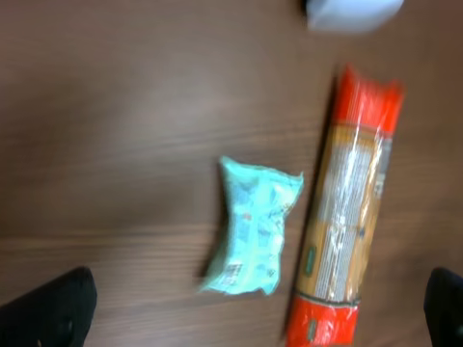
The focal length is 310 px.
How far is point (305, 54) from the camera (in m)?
0.332
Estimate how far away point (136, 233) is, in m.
0.280
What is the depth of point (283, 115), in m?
0.328
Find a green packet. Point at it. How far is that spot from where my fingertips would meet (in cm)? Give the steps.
Where the fingertips would meet: at (252, 285), depth ≈ 9.5 cm
Green packet: at (263, 191), depth ≈ 29.4 cm
Forward = object depth − fingertip depth = 29.4 − 9.5 = 19.9 cm
Right of the fingertips ≈ 0.9 cm
Down from the fingertips ≈ -1.8 cm
Straight-line distance = √(forward² + right² + down²) = √(19.9² + 0.9² + (-1.8)²) = 20.0 cm
